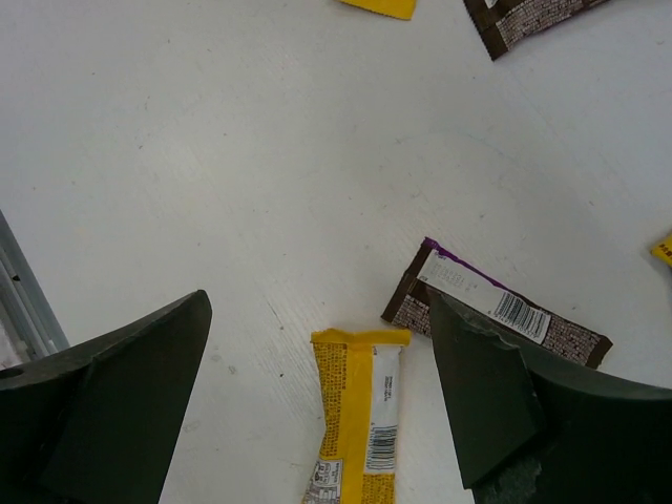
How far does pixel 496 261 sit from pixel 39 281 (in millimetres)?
355

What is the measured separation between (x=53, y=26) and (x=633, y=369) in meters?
0.517

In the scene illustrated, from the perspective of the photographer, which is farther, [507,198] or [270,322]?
[270,322]

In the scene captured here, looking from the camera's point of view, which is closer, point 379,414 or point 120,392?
point 120,392

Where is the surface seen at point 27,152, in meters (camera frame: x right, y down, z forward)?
(-0.263, -0.090, 0.346)

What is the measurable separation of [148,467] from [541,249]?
0.251 m

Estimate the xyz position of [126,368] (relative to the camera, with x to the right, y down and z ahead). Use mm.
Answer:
(-48, 25, 92)

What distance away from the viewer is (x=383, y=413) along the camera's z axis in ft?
0.848

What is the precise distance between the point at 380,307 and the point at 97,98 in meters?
0.289

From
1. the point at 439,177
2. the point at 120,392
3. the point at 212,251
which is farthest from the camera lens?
the point at 212,251

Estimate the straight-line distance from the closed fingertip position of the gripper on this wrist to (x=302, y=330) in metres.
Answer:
0.146

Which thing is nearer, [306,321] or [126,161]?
[306,321]

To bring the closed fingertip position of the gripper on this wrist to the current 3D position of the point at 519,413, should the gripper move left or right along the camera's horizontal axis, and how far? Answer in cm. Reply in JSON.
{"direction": "right", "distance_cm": 4.2}

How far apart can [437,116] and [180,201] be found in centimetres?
20.1

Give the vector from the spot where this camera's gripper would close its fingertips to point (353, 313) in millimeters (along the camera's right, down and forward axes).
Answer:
(18, 22, 136)

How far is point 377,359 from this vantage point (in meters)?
0.260

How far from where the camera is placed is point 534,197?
0.888 feet

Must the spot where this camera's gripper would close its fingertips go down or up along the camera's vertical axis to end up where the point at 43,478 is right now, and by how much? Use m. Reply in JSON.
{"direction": "down", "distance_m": 0.021}

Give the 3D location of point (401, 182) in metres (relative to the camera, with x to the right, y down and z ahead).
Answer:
(0.046, -0.053, 0.287)

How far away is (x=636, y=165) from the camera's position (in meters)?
0.261

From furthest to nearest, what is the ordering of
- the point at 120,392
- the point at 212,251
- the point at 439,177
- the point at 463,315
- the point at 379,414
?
1. the point at 212,251
2. the point at 439,177
3. the point at 379,414
4. the point at 463,315
5. the point at 120,392

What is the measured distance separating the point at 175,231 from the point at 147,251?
1.10 inches

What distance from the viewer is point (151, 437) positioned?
0.346ft

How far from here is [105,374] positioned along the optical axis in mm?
84

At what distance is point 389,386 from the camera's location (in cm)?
26.0

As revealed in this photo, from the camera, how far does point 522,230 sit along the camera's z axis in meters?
0.270

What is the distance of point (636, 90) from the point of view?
0.265 m
